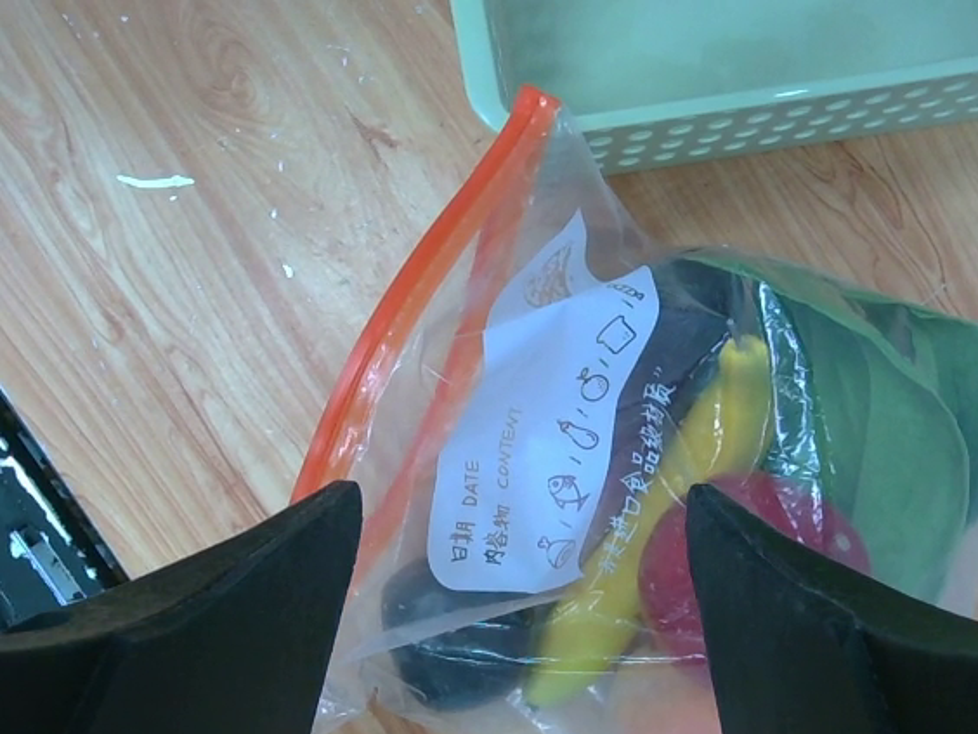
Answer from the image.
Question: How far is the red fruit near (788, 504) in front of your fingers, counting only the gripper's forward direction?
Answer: 3.2 cm.

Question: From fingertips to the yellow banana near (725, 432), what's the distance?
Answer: 8.9 cm.

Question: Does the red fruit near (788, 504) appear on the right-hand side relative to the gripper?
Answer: Yes.

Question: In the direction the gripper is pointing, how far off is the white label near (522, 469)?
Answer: 3.3 cm.

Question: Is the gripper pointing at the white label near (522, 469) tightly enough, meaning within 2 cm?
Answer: No.

